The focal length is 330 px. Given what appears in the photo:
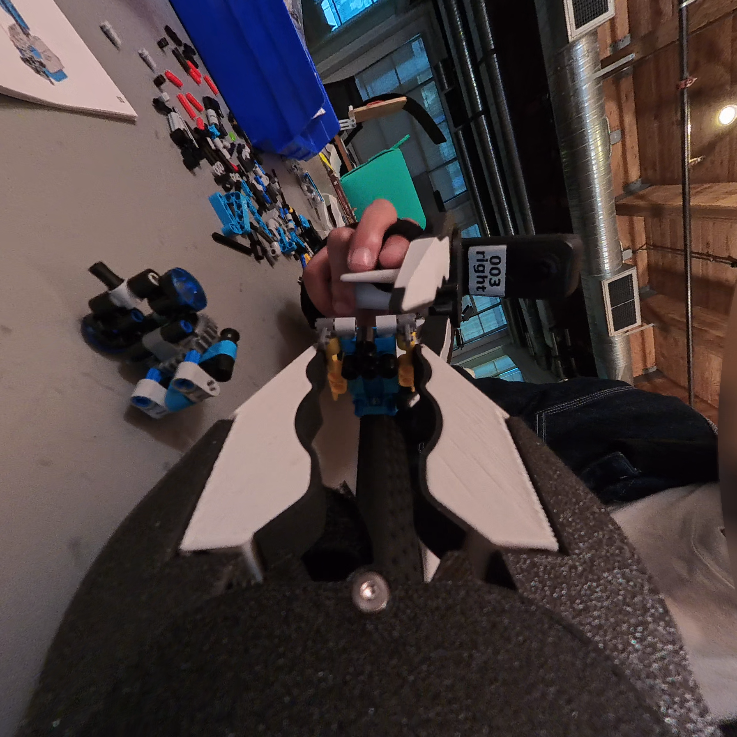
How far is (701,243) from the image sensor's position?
3074 mm

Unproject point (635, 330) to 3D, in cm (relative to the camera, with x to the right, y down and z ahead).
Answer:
(304.7, -41.7, 374.5)

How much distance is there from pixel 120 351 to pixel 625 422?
1.485ft

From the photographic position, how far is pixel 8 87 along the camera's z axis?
0.127 meters

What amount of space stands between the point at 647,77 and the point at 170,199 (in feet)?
14.678

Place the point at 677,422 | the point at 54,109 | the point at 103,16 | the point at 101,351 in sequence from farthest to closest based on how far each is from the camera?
1. the point at 677,422
2. the point at 103,16
3. the point at 54,109
4. the point at 101,351

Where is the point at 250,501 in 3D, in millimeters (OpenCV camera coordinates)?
(-25, 28, 69)

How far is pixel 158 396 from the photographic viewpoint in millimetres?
118

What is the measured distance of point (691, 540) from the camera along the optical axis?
0.290 m

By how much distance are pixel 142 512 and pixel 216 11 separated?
18.97 inches

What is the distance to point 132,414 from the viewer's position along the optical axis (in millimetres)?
124

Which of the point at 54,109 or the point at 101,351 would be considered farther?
the point at 54,109

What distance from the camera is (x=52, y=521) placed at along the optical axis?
0.090 m

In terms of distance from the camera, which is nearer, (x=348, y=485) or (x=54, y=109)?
(x=54, y=109)

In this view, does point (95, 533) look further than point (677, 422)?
No

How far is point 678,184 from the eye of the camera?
3.077 metres

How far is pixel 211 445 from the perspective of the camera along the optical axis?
0.084m

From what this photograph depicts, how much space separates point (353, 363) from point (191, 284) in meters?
0.067

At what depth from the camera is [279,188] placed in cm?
41.3

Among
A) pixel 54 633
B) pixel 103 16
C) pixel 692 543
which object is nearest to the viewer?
pixel 54 633

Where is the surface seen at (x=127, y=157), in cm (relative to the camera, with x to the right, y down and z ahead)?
(-12.9, -11.2, 18.3)

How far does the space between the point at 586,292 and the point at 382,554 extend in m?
4.360

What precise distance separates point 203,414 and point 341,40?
703.4cm
